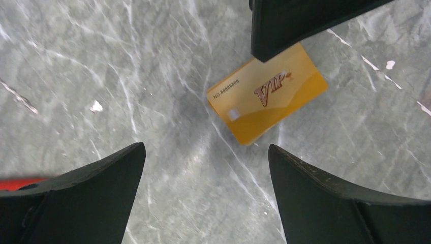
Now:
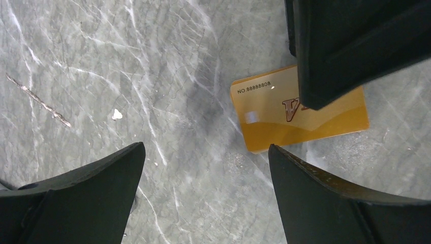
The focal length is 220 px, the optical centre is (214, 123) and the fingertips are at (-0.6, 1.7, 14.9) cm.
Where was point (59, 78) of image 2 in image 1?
[31, 59]
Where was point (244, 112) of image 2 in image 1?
[225, 112]
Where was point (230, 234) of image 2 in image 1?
[199, 231]
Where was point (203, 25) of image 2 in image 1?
[200, 35]
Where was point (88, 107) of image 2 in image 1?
[63, 94]
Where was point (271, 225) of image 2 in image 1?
[239, 223]
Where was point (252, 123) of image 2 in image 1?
[236, 119]
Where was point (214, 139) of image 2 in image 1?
[196, 140]
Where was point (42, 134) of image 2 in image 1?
out of view
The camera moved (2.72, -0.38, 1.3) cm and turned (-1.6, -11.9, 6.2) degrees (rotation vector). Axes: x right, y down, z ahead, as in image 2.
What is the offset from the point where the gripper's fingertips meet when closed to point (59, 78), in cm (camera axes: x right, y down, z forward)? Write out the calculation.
In image 1: (31, 59)
Lens distortion: small
Without the rotation = (31, 59) rotated by (1.6, 11.9, -6.2) degrees = (92, 77)
Parallax in x = 92 - 59 = 33 px
Pixels from centre = 92 - 214 = -122 px
Depth = (focal length * move right - pixels from centre * move ahead) / parallax = (220 * 2.72 - (-122) * 1.3) / 33 = (598.4 - (-158.6)) / 33 = 757 / 33 = 22.9 cm
Right of the camera: about -16.4 cm
Down from the camera: about -4.8 cm
From the fingertips = (right, down, depth) - fingertips = (-16.4, -4.8, 22.9) - (-0.6, 1.7, 14.9) = (-15.8, -6.5, 8.0) cm
Between the fingers? no
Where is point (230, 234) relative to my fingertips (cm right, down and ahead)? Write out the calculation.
In image 1: (199, 231)
Lens distortion: small
Without the rotation = (199, 231) rotated by (1.6, 11.9, -6.2) degrees = (256, 223)
Parallax in x = 256 - 230 = 26 px
Pixels from centre = 256 - 214 = 42 px
Depth = (focal length * move right - pixels from centre * move ahead) / parallax = (220 * 2.72 - 42 * 1.3) / 26 = (598.4 - 54.6) / 26 = 543.8 / 26 = 20.9 cm
Right of the camera = (x - centre x) * depth / focal length = (230 - 214) * 20.9 / 220 = 1.5 cm
Down from the camera = (y - centre y) * depth / focal length = (234 - 123) * 20.9 / 220 = 10.5 cm
From the fingertips = (right, down, depth) - fingertips = (1.5, 10.5, 20.9) - (-0.6, 1.7, 14.9) = (2.1, 8.8, 6.0) cm
Between the fingers? no
